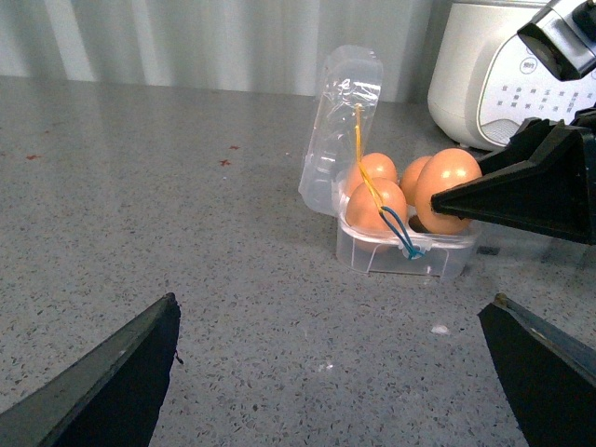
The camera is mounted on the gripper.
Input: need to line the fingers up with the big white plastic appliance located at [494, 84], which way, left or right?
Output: right
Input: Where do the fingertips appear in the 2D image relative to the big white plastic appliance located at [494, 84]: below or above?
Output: below
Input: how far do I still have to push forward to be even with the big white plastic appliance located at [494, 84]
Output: 36.4 centimeters
